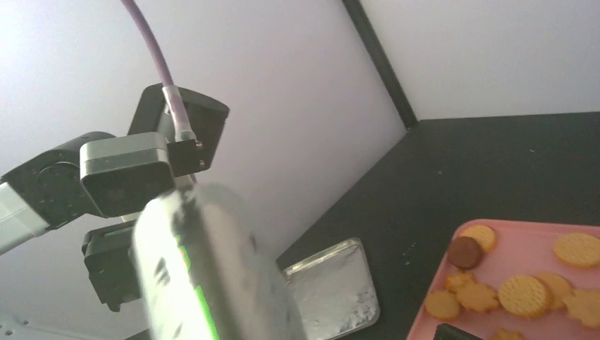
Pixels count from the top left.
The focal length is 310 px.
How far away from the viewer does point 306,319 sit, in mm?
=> 498 millimeters
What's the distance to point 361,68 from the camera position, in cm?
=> 81.7 centimeters
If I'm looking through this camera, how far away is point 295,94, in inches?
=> 29.2 inches
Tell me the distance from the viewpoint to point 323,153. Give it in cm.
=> 79.4 centimeters
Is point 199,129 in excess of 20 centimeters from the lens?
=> yes
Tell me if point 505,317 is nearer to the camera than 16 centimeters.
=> no
